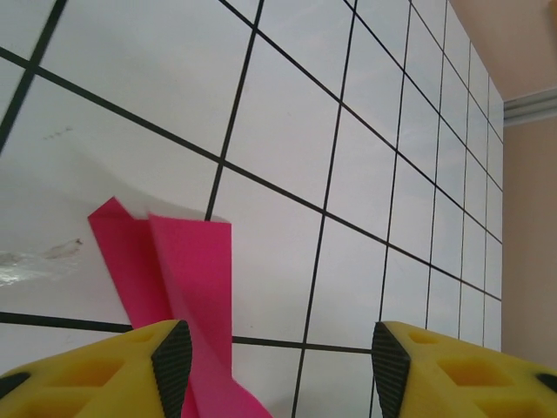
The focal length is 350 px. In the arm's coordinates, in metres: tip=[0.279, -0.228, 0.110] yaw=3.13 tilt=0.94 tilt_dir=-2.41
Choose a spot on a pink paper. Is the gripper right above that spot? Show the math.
Pink paper: pixel (169, 265)
Going straight down, the gripper lands at: (132, 300)
Gap right in the image: about 0.018 m
Gap up in the image: about 0.016 m
Image right, in the arm's axes = (cos(yaw), sin(yaw)) = (cos(3.13), sin(3.13)) = (-1.000, 0.012)
Image up, in the arm's axes = (-sin(yaw), cos(yaw)) = (-0.012, -1.000)
Move = gap right * image right + gap up * image up = 0.018 * (-1.000, 0.012) + 0.016 * (-0.012, -1.000) = (-0.018, -0.016) m
Goal = tip + move = (0.279, -0.228) + (-0.018, -0.016) = (0.261, -0.244) m
Length of the move = sqrt((-0.018)^2 + (-0.016)^2) = 0.024 m
Lined up (within 0.02 m)? 0.024 >= 0.02, so no
